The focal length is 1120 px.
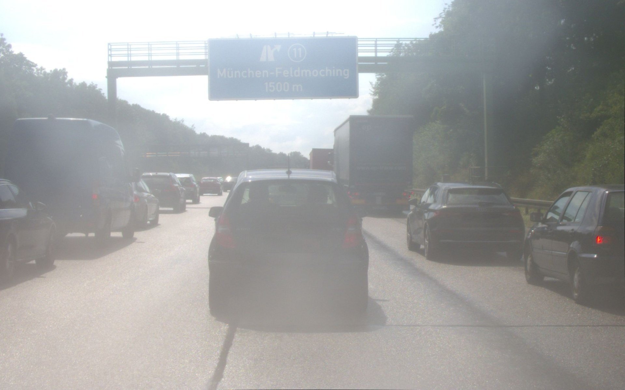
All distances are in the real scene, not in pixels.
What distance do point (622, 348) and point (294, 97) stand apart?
5002 centimetres

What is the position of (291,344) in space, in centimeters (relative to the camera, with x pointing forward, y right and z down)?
(1015, -18, 139)

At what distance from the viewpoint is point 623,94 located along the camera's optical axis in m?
49.3

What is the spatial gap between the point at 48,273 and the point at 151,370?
873cm

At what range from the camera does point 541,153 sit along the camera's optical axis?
56.6 metres

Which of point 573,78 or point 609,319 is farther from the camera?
point 573,78

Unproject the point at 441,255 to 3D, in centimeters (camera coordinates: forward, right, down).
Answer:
(1980, 232, 114)

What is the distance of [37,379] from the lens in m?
8.32

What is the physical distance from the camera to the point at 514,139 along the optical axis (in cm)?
6977

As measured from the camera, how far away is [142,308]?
504 inches

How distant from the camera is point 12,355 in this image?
30.4 ft

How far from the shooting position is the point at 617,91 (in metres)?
53.0

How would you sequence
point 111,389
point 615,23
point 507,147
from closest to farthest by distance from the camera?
point 111,389
point 615,23
point 507,147

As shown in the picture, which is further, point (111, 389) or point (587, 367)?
point (587, 367)

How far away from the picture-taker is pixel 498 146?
5985cm

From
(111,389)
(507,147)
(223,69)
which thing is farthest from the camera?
(507,147)

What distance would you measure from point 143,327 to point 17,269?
4.68 metres

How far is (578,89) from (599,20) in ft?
29.2

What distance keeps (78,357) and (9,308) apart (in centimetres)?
385

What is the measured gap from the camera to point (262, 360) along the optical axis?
909 centimetres

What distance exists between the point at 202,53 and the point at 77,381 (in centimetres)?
5211

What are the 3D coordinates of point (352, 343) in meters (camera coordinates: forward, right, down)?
(10.54, 0.40, 1.43)

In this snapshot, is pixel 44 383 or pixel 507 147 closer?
pixel 44 383
